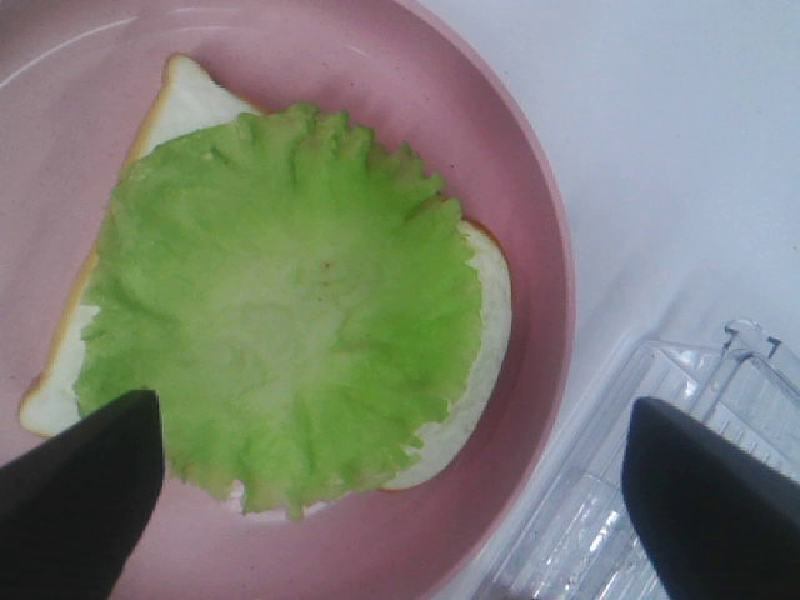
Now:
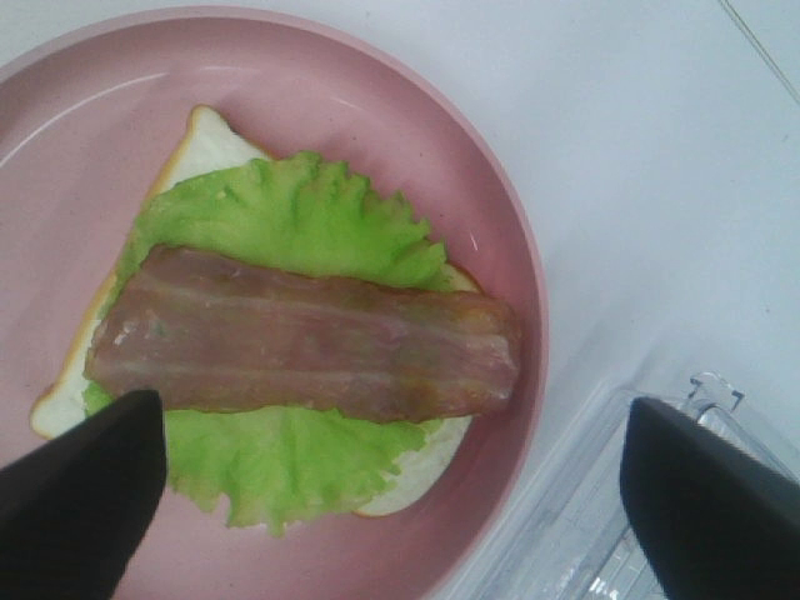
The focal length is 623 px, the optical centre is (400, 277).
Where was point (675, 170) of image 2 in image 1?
[702, 100]
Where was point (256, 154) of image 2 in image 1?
[245, 107]
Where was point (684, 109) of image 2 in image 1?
[711, 31]
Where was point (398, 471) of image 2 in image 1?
[420, 444]
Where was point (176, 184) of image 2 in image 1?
[157, 147]
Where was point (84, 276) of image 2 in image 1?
[63, 256]
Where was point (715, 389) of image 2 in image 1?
[751, 337]
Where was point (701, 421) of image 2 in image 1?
[738, 372]
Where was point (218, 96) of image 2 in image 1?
[195, 43]
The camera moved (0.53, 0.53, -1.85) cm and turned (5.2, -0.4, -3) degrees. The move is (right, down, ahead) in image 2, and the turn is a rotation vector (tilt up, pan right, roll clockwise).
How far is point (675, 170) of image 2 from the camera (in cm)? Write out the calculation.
Same point in image 1: (702, 100)
Lens distortion: small
With the camera's turn undone = (702, 100) rotated by (-5.2, 0.4, 3) degrees = (708, 175)
Parallax in x = 708 - 675 = 33 px
Pixels from centre = 708 - 400 = 308 px
Depth = (focal length · move right - pixels from centre · move ahead) / parallax = (623 · 0.53 - 308 · (-1.85)) / 33 = (330.19 - (-569.8)) / 33 = 899.99 / 33 = 27.3 cm
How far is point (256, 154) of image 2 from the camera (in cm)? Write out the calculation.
Same point in image 1: (245, 107)
Lens distortion: small
With the camera's turn undone = (245, 107) rotated by (-5.2, 0.4, 3) degrees = (260, 159)
Parallax in y = 159 - 154 = 5 px, too small to triangulate
Estimated depth ≈ 19.4 cm
